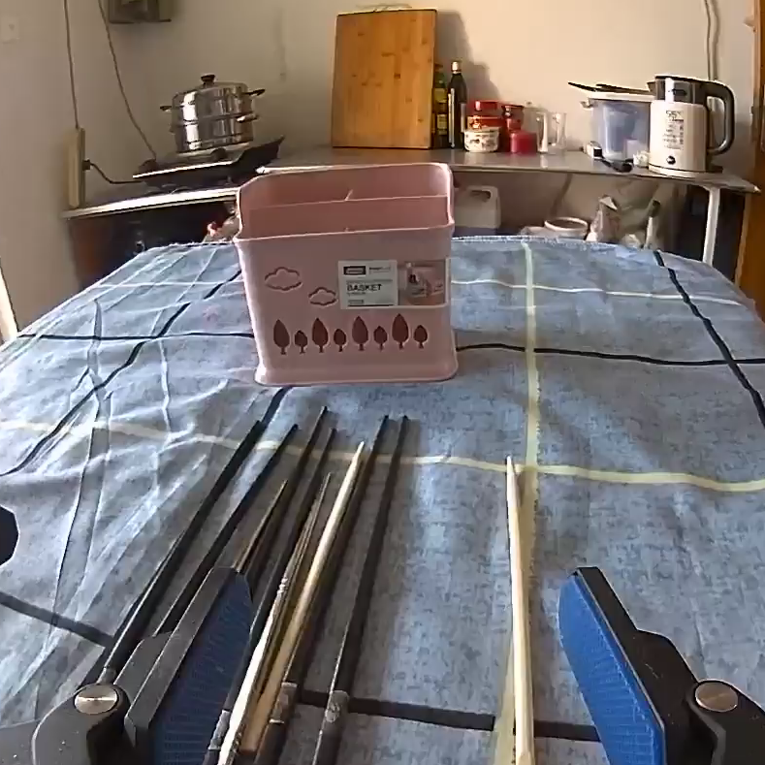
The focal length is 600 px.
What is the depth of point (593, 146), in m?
1.429
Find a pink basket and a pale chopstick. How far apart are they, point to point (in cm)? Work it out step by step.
Pink basket: pixel (342, 252), depth ≈ 37.6 cm
Pale chopstick: pixel (514, 506), depth ≈ 29.3 cm
Difference across the image ≈ 18.0 cm
Depth difference = 37.6 - 29.3 = 8.3 cm
Straight-line distance = √(difference across the image² + depth difference²) = √(18.0² + 8.3²) = 19.8 cm
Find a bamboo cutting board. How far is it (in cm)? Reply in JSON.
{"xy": [385, 51], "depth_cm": 149.4}
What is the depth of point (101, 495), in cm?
32.2
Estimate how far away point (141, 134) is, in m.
1.709
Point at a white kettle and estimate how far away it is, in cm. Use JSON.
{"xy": [682, 143], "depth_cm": 112.3}
